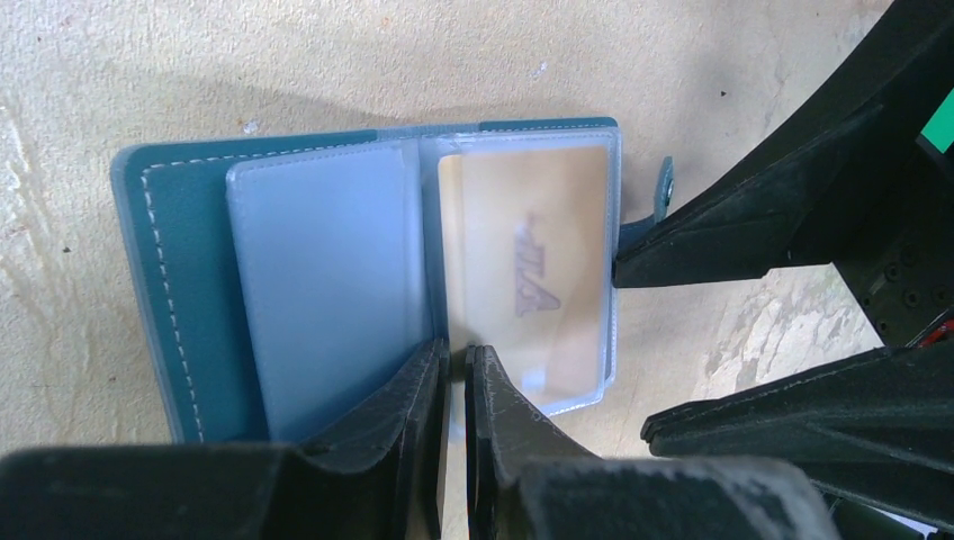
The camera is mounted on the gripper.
How far is the tan credit card from my fingertips?
A: 2.2 centimeters
B: 3.3 centimeters
Answer: B
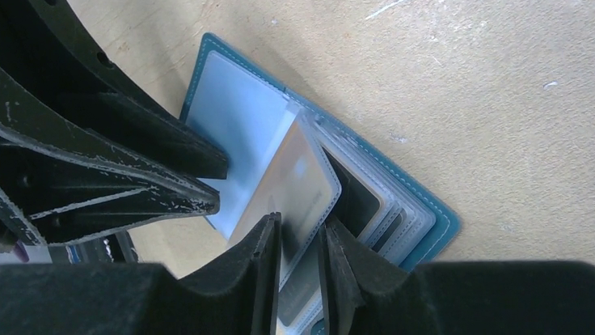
How far is the card holder at (433, 218) from my fingertips?
A: 5.7 centimeters
B: 3.3 centimeters
Answer: A
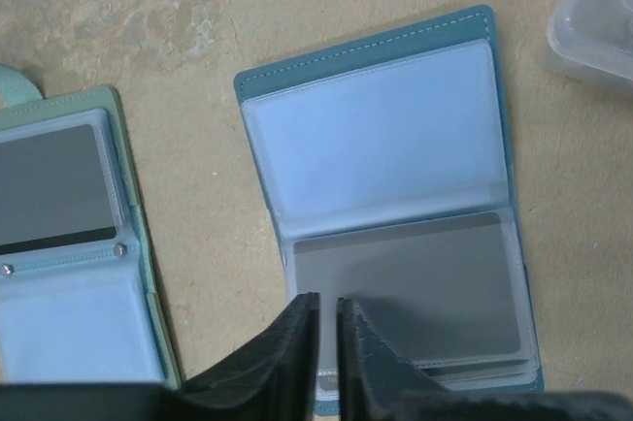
How far is the grey credit cards at (417, 281) from my fingertips?
A: 8.4 centimeters
B: 1.8 centimeters
C: 18.2 centimeters
D: 3.9 centimeters
Answer: D
